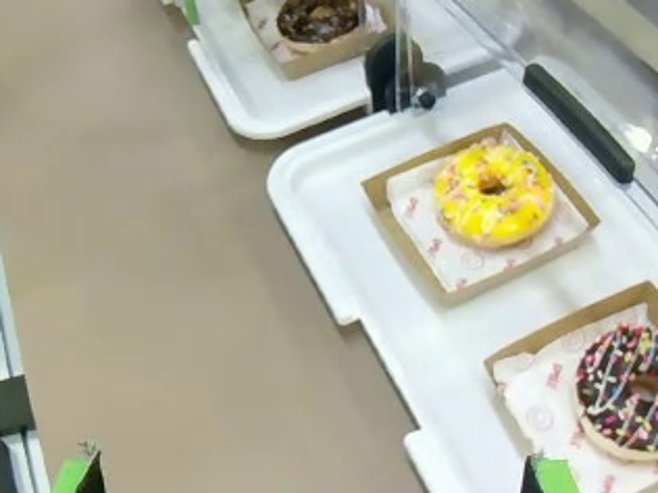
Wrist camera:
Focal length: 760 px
point [482, 481] distance from lens:
46.9 cm
distance point [475, 154] to point [482, 481]:
26.5 cm
closer to viewer point [475, 154] vs point [109, 435]:
point [109, 435]
distance between point [444, 417] and point [165, 146]:
36.9 cm
point [444, 417]-point [165, 146] closer to camera:
point [444, 417]
